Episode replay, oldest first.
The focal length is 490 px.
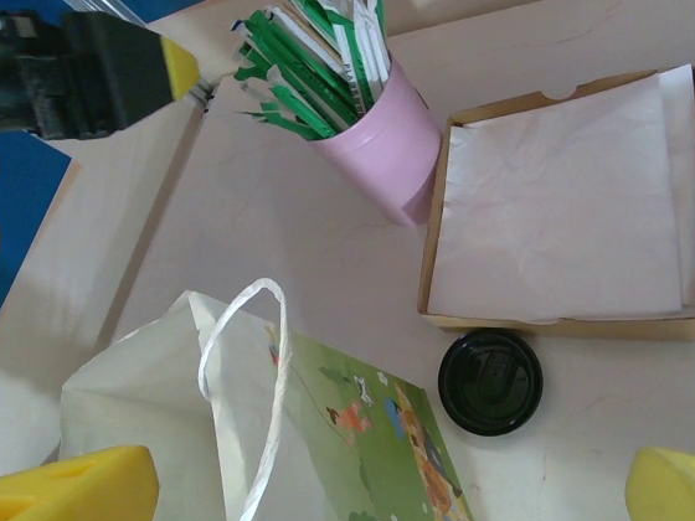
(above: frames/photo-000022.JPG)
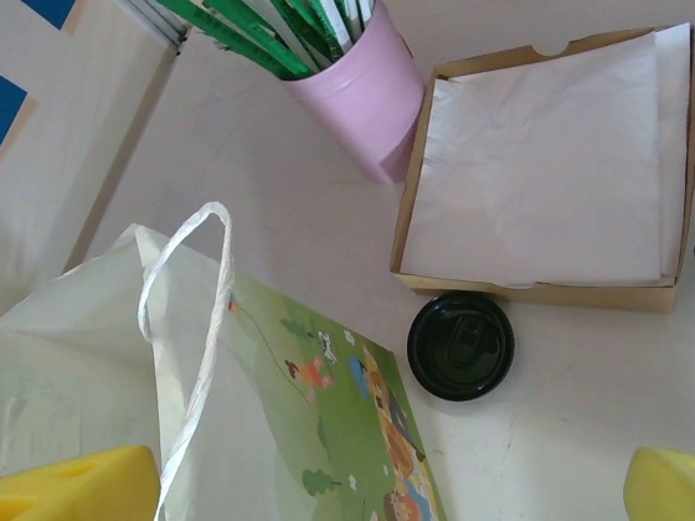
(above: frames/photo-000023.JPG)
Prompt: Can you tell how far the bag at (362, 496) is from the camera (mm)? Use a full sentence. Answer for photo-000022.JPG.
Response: The z-distance from the camera to the bag at (362, 496) is 269 mm.

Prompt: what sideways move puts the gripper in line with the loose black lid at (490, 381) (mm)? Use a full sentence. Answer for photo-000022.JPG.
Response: To be in line with the loose black lid at (490, 381), the fingertips should slide 87 mm to the right.

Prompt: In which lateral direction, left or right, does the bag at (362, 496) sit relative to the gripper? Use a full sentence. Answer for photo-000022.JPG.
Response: In the photo, the bag at (362, 496) is found to the left of the gripper.

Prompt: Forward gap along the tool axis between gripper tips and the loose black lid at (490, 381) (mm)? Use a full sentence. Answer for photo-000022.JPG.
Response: Along the gripper's pointing direction, the loose black lid at (490, 381) lies ahead of the fingertips by 275 mm.

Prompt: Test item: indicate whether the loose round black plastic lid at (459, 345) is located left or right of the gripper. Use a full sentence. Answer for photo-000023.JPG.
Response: To bring the tool in line with the loose round black plastic lid at (459, 345), nudge it right.

